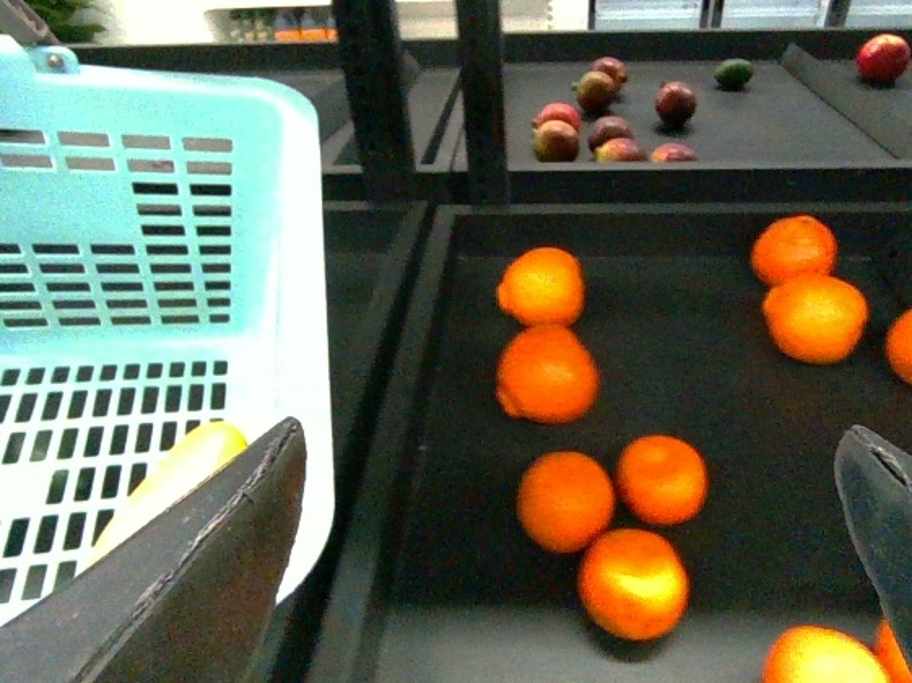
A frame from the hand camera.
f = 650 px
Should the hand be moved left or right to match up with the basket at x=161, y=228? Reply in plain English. To bring the tool in line with the basket at x=161, y=228, nudge it left.
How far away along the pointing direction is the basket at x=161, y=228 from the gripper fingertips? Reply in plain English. The fingertips would come level with the basket at x=161, y=228 after a forward move of 29.1 centimeters.
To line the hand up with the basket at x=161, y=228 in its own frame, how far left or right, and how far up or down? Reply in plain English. To line the gripper up with the basket at x=161, y=228 in its own frame, it should move 23.0 centimeters left and 9.1 centimeters down.
